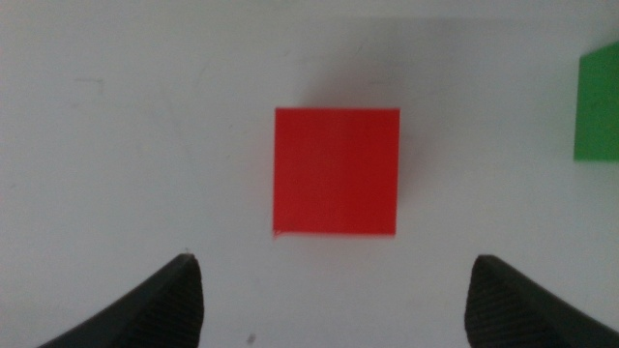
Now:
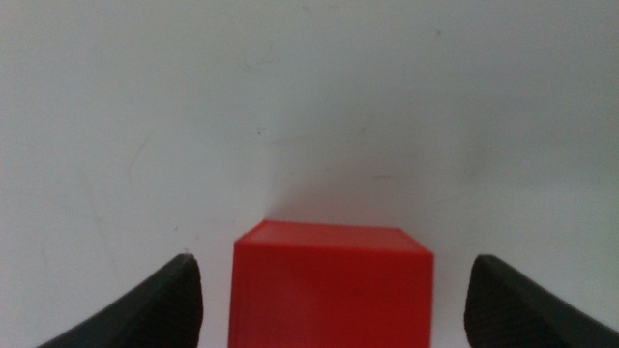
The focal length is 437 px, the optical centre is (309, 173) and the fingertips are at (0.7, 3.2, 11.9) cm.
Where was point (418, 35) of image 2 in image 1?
out of view
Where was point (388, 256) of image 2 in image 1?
[373, 118]
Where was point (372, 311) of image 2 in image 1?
[364, 153]
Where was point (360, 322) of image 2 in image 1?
[356, 159]
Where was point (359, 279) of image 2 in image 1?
[355, 132]
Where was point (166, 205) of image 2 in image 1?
[223, 110]
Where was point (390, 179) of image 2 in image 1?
[380, 85]
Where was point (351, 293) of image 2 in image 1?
[350, 140]
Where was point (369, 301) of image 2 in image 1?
[362, 146]
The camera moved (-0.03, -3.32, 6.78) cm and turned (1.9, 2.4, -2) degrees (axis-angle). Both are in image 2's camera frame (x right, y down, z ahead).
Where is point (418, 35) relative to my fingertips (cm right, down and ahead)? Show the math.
In image 1: out of view, so can't triangulate
Depth ≈ 15.2 cm
Right of the camera = (x − centre x) × depth ÷ focal length = (418 − 309) × 15.2 ÷ 437 = 3.8 cm
Down from the camera = (y − centre y) × depth ÷ focal length = (35 − 173) × 15.2 ÷ 437 = -4.8 cm
From the fingertips = (right, down, depth) − fingertips = (3.8, -4.8, 15.2) − (0.7, 3.2, 11.9) = (3.1, -8.0, 3.3) cm
Between the fingers? no
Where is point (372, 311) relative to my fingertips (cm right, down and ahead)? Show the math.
In image 1: (364, 153)
Lens distortion: small
Corrected for the turn = (364, 153) rotated by (-1.9, -2.4, 2) degrees = (346, 169)
Disparity in y = 169 − 311 = -142 px
Pixels from centre = 169 − 173 = -4 px
Depth = (focal length × move down − pixels from centre × move ahead) ÷ disparity = (437 × (-3.32) − (-4) × 6.78) ÷ (-142) = (-1450.84 − (-27.12)) ÷ (-142) = -1423.72 ÷ (-142) = 10.0 cm
Right of the camera = (x − centre x) × depth ÷ focal length = (372 − 309) × 10.0 ÷ 437 = 1.4 cm
Down from the camera = (y − centre y) × depth ÷ focal length = (311 − 173) × 10.0 ÷ 437 = 3.2 cm
From the fingertips = (right, down, depth) − fingertips = (1.4, 3.2, 10.0) − (0.7, 3.2, 11.9) = (0.7, 0.0, -1.9) cm
Between the fingers? yes
